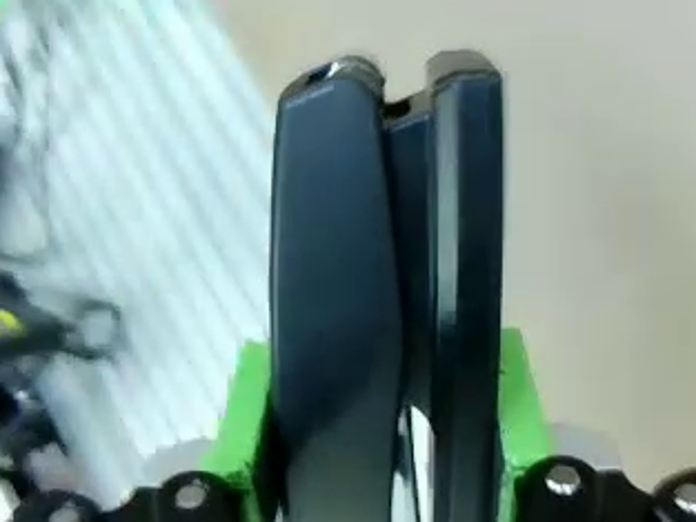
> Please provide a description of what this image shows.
A dark stapler-like object is held upright between the green fingers of a gripper, above a pale surface with a ribbed whitish area and blurred dark items to the left.
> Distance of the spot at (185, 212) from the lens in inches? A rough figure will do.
25 inches.
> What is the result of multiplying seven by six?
Forty-two
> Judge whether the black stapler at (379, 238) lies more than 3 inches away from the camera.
Yes.
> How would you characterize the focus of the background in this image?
The background is noticeably blurred.
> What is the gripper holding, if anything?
A dark stapler-like object
